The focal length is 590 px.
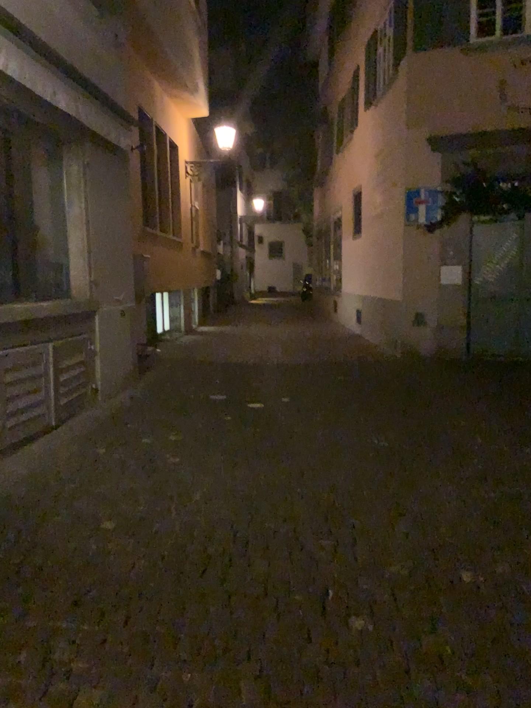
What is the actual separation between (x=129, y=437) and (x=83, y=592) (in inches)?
91.7

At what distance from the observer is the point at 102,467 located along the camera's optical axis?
4160 millimetres

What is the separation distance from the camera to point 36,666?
214cm

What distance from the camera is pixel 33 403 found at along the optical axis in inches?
189

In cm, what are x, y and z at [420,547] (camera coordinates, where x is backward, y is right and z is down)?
(-316, 83, 108)

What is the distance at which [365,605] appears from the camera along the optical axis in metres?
2.59

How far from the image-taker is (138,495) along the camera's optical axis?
3.69 metres

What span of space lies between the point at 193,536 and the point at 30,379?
92.8 inches

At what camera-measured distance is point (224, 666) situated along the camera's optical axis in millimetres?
2170

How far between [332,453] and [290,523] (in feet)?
4.32

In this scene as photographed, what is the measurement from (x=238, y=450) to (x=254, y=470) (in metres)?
0.44

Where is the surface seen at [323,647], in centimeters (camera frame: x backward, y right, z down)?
(-231, 23, 117)

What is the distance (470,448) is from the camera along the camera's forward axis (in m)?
4.82

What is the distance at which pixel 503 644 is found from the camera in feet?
7.73

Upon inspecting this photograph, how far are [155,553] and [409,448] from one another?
2.54m

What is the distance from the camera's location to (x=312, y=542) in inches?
125

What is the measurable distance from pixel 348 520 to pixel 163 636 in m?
1.44

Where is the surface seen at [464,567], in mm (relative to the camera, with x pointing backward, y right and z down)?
(-2975, 1006, 1109)
